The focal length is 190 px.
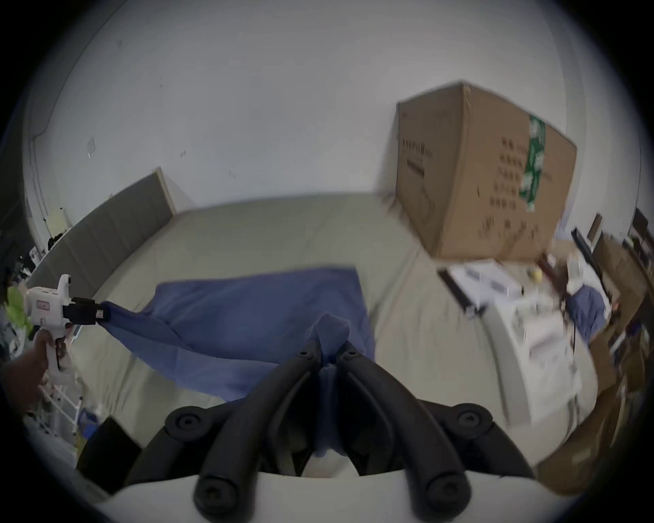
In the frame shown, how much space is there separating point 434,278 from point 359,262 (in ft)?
0.684

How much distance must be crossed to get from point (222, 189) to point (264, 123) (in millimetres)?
474

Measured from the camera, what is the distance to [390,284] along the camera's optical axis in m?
0.453

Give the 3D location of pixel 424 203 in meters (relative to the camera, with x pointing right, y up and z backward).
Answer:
(0.318, 0.190, -0.559)

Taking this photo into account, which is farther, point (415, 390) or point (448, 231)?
point (448, 231)

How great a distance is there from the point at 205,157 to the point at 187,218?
0.390m

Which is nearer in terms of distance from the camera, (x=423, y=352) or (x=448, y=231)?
(x=423, y=352)

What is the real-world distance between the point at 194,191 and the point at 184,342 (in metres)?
1.118

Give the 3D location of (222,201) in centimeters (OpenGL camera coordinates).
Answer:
(-66.4, 38.5, -108.2)

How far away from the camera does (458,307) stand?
0.376m

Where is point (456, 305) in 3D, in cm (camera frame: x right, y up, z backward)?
(30.2, -10.3, -38.0)

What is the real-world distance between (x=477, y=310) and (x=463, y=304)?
0.126 feet

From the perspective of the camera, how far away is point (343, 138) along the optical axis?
0.837 meters

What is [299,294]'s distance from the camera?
414 mm

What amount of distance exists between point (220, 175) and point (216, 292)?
870 mm

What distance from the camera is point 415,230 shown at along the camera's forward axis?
2.147 feet

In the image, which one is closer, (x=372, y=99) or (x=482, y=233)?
(x=482, y=233)

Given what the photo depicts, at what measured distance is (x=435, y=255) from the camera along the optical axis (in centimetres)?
51.1

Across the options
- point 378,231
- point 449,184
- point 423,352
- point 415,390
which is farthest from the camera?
point 378,231

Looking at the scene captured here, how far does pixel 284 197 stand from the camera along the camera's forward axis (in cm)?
103.1

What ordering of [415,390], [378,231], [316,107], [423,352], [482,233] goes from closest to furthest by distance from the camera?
[415,390] → [423,352] → [482,233] → [378,231] → [316,107]

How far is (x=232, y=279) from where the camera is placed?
489 mm

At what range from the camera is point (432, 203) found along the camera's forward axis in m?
0.503
